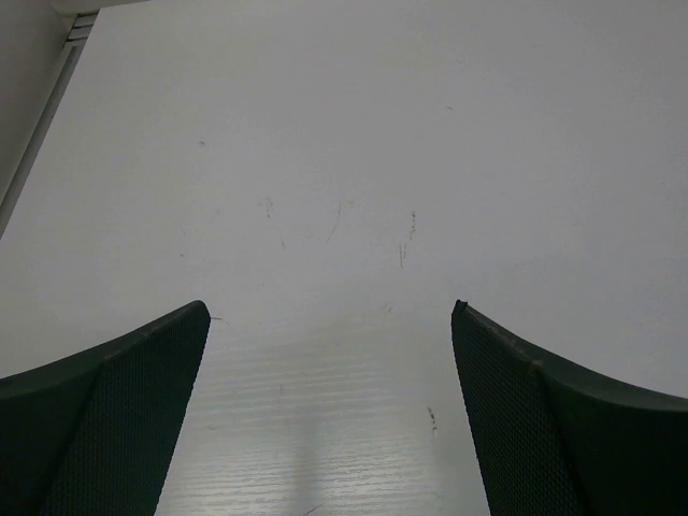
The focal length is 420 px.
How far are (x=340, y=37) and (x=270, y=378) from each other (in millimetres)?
348

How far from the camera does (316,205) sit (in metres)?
0.306

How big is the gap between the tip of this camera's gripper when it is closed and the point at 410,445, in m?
0.108

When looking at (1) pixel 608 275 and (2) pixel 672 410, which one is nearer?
(2) pixel 672 410

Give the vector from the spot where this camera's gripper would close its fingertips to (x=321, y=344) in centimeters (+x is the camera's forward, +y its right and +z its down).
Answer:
(9.8, -0.7, 3.2)

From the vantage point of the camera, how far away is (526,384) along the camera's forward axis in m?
0.087

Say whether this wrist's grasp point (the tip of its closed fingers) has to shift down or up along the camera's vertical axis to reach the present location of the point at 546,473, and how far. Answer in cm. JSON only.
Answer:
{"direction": "down", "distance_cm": 2.3}

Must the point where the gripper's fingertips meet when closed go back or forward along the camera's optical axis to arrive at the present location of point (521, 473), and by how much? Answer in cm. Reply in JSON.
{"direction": "back", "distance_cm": 6.0}

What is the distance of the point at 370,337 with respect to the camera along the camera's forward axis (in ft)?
0.811

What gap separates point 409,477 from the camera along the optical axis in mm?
206

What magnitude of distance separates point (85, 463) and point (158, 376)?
31 millimetres

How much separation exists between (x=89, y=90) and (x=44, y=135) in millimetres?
63

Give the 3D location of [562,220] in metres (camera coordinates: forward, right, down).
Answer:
(0.278, 0.145, -0.027)

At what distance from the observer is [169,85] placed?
0.407m

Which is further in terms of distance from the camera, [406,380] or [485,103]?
[485,103]

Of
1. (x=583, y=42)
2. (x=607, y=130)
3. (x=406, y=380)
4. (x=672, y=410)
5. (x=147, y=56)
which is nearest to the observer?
(x=672, y=410)

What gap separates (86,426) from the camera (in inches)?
3.14

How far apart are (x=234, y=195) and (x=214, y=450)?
18.0cm

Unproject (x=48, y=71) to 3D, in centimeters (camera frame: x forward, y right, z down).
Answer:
(46.6, -32.9, -21.2)

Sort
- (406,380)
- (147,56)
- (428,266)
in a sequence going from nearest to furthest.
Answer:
(406,380) → (428,266) → (147,56)

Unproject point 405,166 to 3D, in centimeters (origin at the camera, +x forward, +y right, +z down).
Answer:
(31.8, 4.6, -7.2)

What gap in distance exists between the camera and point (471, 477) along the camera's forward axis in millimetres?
203

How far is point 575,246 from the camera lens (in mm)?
266

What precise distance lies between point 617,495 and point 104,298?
0.297m

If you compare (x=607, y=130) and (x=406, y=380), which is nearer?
(x=406, y=380)

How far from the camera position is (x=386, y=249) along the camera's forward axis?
0.279m

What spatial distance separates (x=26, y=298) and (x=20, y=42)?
35.8cm
